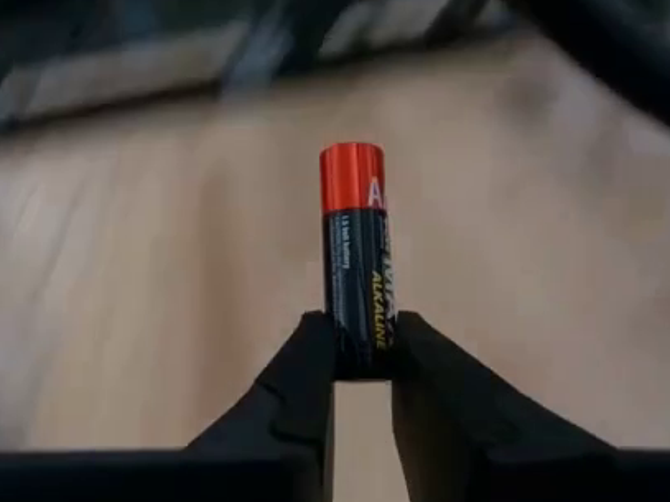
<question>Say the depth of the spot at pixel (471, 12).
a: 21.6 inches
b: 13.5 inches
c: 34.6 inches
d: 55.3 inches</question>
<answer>a</answer>
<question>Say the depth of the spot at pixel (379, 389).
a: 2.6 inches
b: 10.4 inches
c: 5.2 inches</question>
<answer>b</answer>
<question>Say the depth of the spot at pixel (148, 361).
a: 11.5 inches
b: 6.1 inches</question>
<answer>a</answer>
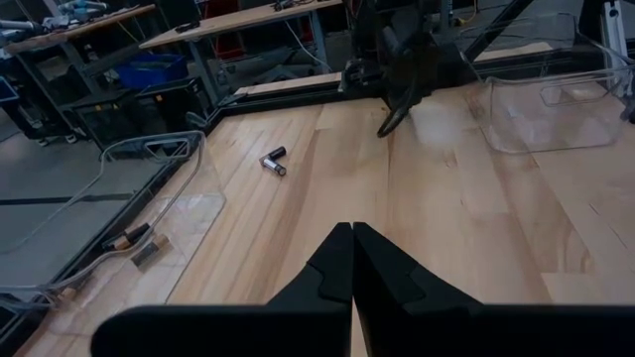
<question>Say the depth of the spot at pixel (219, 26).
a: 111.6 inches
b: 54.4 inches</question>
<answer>a</answer>
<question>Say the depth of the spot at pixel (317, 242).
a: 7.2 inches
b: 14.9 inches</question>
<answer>b</answer>
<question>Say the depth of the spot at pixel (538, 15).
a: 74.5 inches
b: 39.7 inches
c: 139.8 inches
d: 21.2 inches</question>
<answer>d</answer>
